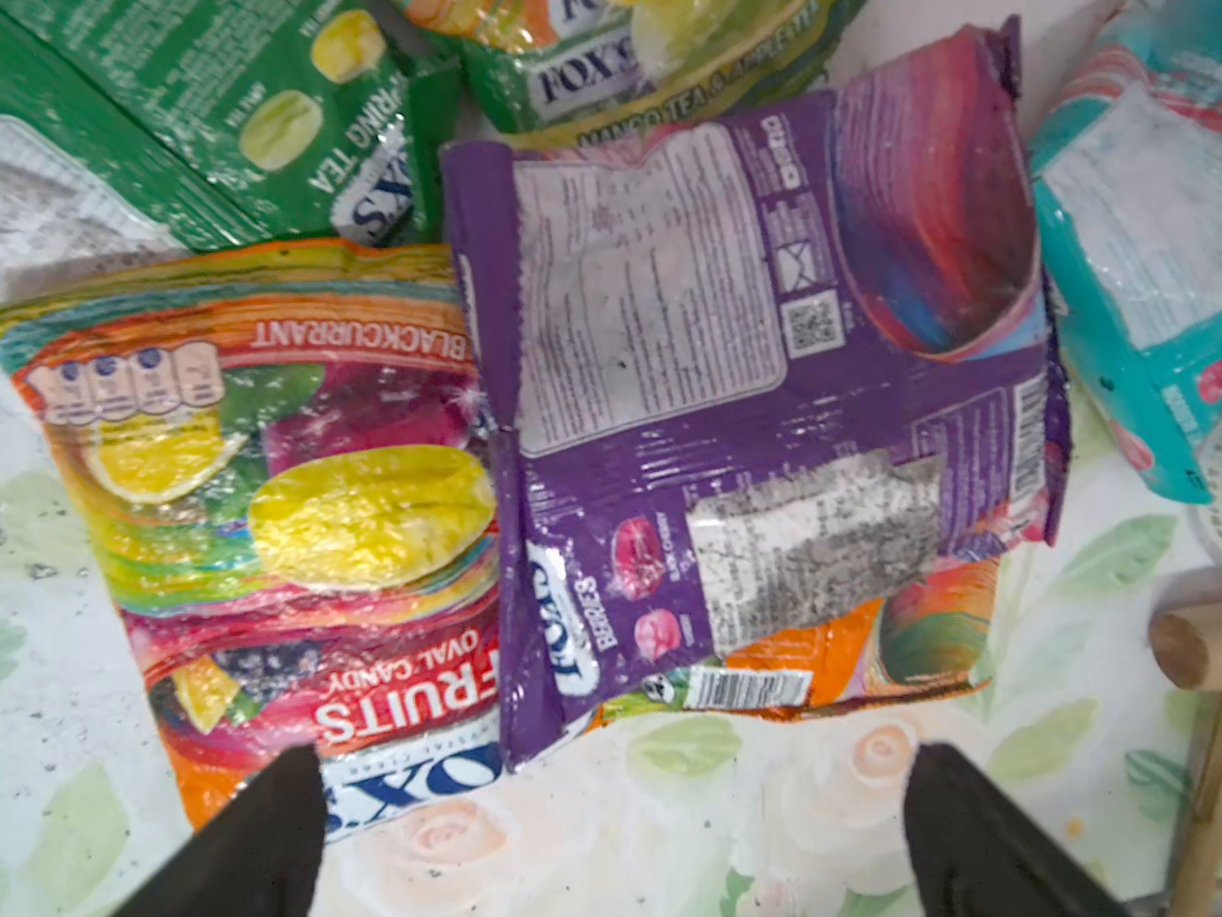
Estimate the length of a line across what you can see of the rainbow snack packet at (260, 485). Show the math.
Real size ≈ 13.5 cm
Endpoints: (202, 257), (348, 832)
Size in the image = sqrt((348 - 202)^2 + (832 - 257)^2) = 593 px
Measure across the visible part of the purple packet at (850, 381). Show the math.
Real size ≈ 12.6 cm
Endpoints: (499, 426), (1054, 355)
Size in the image = sqrt((1054 - 499)^2 + (426 - 355)^2) = 560 px
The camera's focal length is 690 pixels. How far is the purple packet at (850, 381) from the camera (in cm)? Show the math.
Distance from the camera = focal length * real size / size in the image = 690 * 12.6 / 560 = 15.5 cm
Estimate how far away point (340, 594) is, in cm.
15.2
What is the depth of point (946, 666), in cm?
21.5
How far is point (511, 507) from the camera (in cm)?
14.6
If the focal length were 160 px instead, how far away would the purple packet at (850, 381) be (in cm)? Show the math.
Distance from the camera = focal length * real size / size in the image = 160 * 12.6 / 560 = 3.6 cm
